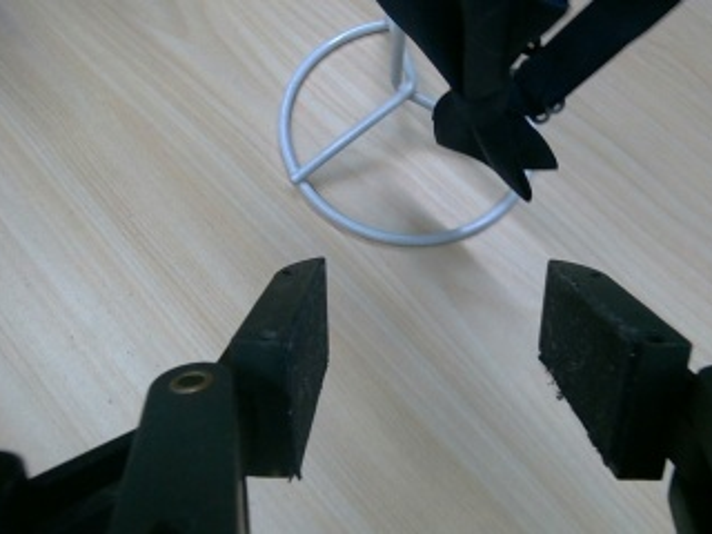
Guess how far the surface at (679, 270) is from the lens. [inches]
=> 9.0 in.
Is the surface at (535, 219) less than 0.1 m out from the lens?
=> No.
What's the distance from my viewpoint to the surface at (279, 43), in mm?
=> 274 mm.
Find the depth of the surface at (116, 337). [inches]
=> 8.9 in.
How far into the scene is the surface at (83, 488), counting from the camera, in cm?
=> 6.5 cm.
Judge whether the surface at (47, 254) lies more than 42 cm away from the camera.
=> No.
